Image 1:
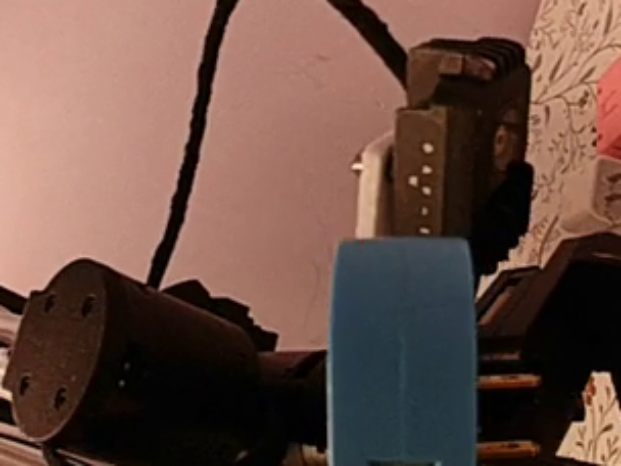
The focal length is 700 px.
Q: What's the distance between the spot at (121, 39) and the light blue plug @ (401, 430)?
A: 29.3 inches.
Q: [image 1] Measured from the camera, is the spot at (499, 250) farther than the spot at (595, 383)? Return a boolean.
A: False
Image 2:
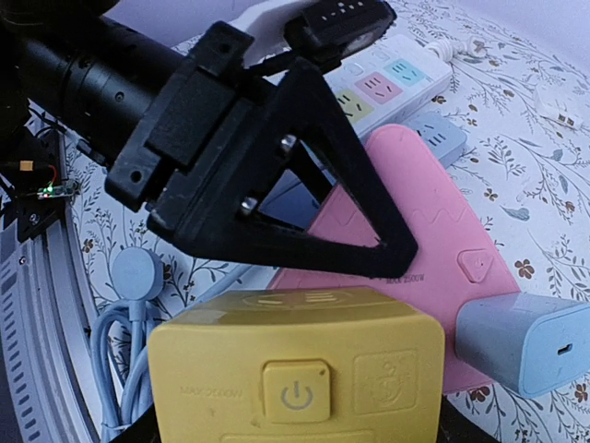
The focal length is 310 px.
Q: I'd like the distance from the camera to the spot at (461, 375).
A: 4.2 inches.
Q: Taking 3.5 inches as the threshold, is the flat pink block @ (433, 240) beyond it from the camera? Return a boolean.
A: True
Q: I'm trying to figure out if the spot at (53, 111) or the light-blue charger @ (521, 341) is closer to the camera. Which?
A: The light-blue charger @ (521, 341).
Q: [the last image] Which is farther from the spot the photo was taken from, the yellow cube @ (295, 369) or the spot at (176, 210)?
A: The spot at (176, 210).
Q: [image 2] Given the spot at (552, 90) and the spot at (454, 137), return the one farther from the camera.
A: The spot at (552, 90).
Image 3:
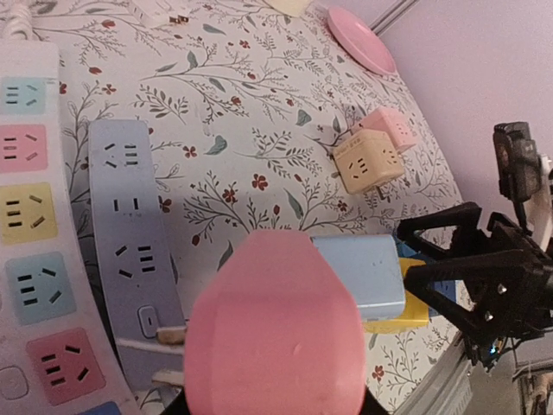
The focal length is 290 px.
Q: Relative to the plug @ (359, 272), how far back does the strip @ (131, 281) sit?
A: 0.9 inches.
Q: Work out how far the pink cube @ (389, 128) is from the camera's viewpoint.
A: 13.5 inches.
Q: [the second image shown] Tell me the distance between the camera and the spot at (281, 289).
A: 4.5 inches.
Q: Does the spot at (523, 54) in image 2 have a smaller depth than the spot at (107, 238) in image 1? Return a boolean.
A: True
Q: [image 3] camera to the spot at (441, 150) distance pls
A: 26.1 inches.
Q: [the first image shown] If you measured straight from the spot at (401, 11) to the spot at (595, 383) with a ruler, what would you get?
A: 19.7 inches.
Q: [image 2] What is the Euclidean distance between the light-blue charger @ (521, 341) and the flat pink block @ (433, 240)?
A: 2.1 inches.
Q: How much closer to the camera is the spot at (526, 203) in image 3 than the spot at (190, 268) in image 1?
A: 25.0 inches.
